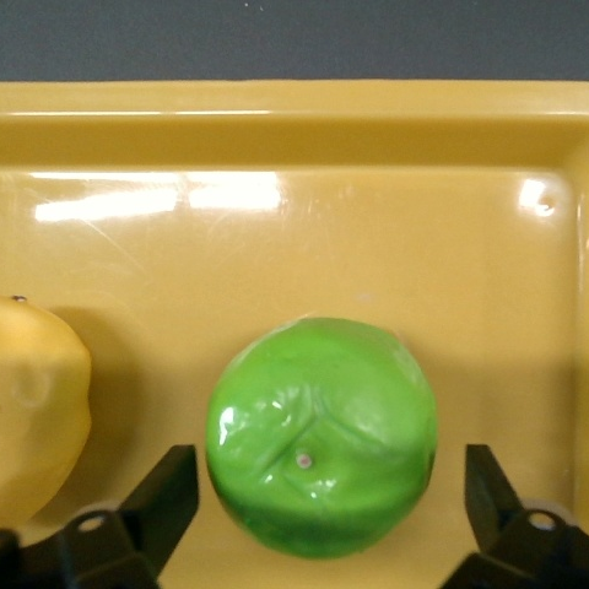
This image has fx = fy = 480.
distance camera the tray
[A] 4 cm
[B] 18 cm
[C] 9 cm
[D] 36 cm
[B]
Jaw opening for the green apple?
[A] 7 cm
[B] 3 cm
[A]
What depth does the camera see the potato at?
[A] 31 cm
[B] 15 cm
[B]
